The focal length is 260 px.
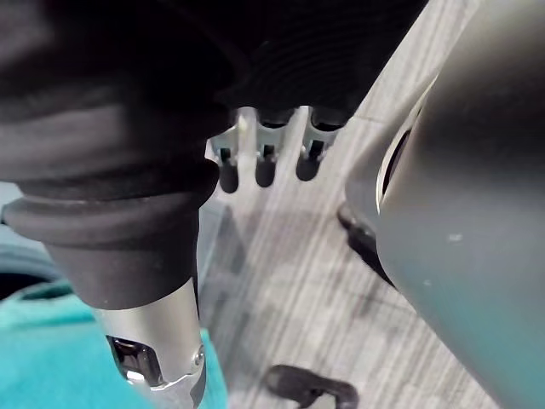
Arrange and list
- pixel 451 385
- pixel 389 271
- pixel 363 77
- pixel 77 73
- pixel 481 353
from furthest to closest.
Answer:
pixel 451 385 → pixel 389 271 → pixel 481 353 → pixel 363 77 → pixel 77 73

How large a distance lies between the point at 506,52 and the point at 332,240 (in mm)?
516

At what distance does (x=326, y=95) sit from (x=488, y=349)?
11.1cm

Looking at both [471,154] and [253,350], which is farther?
[253,350]

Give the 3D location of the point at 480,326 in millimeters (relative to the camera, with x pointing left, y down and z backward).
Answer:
(-81, 42, -96)

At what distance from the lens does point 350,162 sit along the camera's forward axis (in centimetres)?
57.8

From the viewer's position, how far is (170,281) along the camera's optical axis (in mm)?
66

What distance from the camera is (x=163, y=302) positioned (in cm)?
6.6

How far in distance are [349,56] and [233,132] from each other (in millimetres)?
101

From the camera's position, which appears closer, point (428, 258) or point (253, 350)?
point (428, 258)

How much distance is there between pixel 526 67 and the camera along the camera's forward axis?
78 mm

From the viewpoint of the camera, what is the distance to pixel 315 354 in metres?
0.585

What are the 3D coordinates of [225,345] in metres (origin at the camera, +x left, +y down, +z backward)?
(0.099, 0.325, -0.648)

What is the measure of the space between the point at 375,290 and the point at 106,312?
580 mm

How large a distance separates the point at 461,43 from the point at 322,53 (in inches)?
3.57

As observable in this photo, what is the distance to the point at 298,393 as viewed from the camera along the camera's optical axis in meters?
0.589

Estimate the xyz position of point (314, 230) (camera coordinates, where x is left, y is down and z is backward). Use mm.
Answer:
(-115, 34, -595)

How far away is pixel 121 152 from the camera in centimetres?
4.4

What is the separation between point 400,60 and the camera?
1.829 ft

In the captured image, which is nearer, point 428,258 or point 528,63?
point 528,63

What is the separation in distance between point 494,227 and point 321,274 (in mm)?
519

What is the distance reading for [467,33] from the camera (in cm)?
10.1

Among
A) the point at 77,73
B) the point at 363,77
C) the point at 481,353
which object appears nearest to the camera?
the point at 77,73
